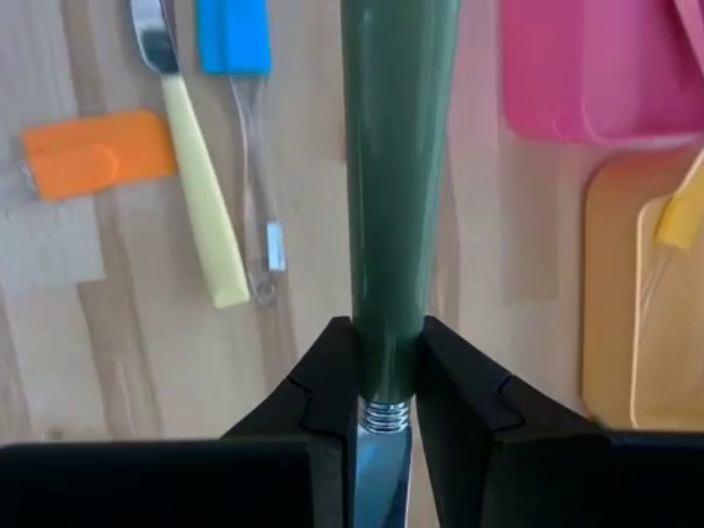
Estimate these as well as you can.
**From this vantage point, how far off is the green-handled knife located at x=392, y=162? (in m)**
About 0.08 meters from the camera.

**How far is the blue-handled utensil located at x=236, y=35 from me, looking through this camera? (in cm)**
Approximately 22 centimeters.

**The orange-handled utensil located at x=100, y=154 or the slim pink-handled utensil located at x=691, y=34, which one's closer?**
The orange-handled utensil, by the look of it.

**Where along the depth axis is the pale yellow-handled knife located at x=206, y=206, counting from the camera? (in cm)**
Around 23 centimeters.

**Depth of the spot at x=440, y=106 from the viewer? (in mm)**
Its depth is about 76 millimeters.

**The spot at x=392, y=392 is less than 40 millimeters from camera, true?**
No.

